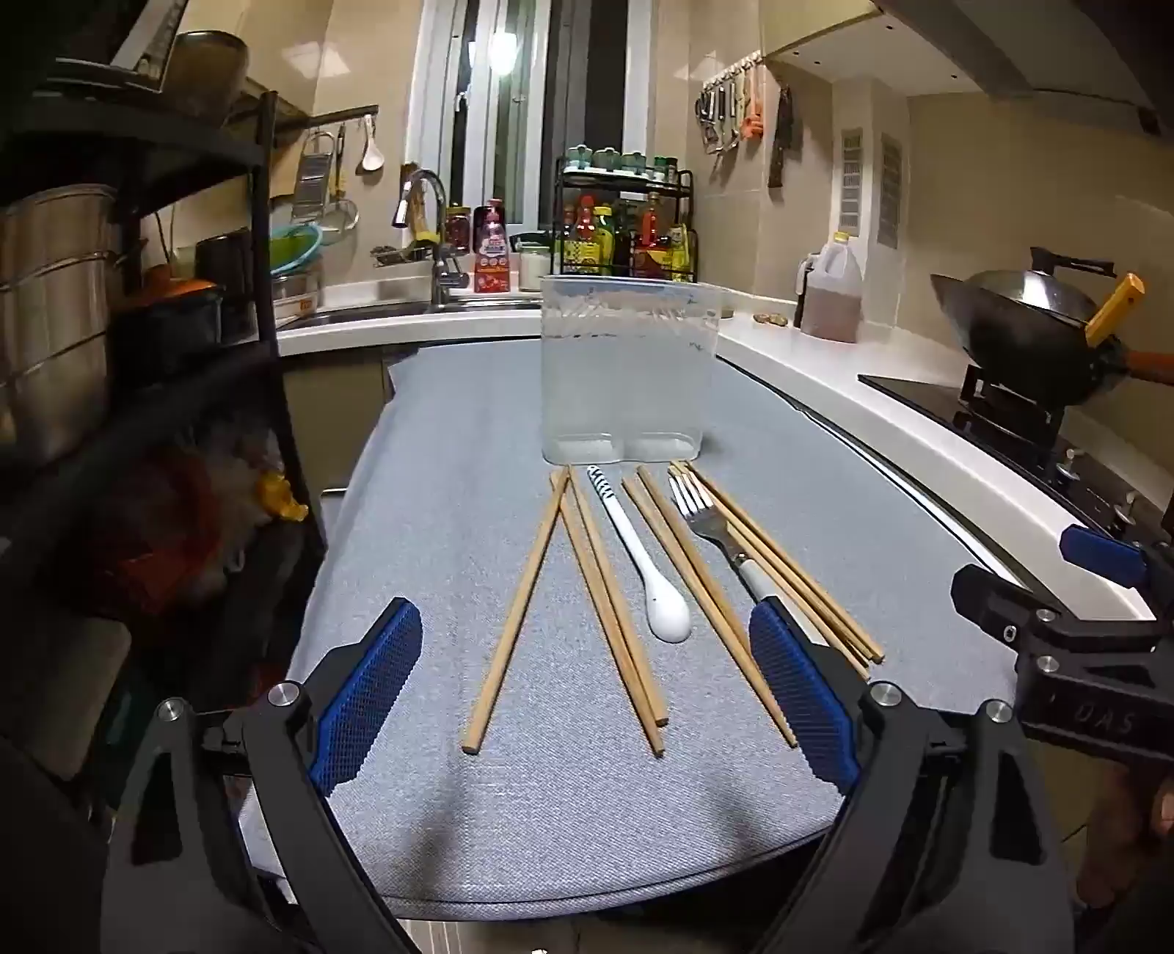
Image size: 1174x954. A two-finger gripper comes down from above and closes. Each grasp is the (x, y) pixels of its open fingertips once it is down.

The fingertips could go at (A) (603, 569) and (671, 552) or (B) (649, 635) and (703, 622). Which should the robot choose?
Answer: A

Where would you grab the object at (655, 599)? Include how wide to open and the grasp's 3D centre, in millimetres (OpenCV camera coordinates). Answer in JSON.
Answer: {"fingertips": [[611, 555], [657, 548]], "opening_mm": 30, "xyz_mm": [29, 46, 275]}

